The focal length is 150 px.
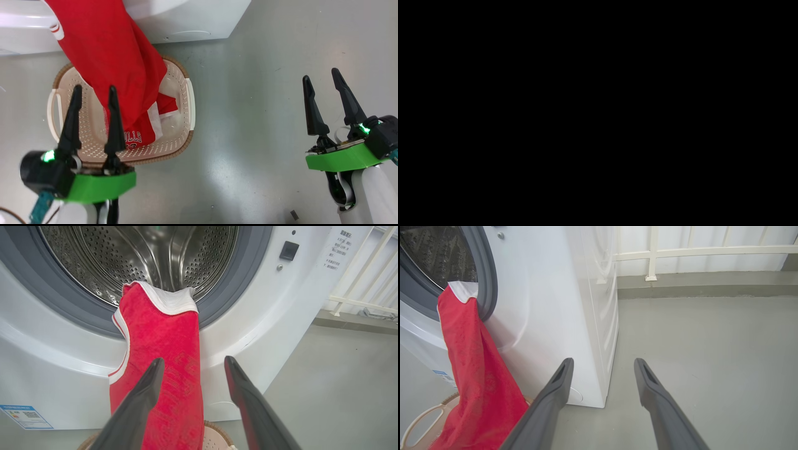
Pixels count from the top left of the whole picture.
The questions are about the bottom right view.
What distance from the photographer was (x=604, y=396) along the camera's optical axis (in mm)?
421

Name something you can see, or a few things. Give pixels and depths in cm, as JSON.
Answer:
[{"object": "clothes", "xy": [471, 365], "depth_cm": 27.4}, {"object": "white railing", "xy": [680, 252], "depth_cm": 89.3}]

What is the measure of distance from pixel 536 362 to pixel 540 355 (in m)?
0.03

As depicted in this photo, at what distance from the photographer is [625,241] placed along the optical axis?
953mm

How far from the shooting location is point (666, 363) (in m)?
0.57

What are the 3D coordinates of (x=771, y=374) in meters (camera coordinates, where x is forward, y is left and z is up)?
(0.469, -0.556, -0.078)

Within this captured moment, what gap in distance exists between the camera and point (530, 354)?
1.082 feet

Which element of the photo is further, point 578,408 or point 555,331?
point 578,408

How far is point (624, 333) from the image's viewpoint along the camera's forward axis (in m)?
0.73

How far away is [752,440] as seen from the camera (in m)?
0.35

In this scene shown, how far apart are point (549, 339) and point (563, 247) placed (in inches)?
6.17

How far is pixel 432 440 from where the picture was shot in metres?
0.34

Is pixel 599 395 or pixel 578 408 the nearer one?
pixel 599 395

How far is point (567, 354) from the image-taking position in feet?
1.01

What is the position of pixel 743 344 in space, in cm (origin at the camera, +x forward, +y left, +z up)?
(58.1, -56.5, 2.2)

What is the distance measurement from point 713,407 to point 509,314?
56.0 centimetres

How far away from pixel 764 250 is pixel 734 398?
36.41 inches

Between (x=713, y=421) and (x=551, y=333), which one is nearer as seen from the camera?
(x=551, y=333)
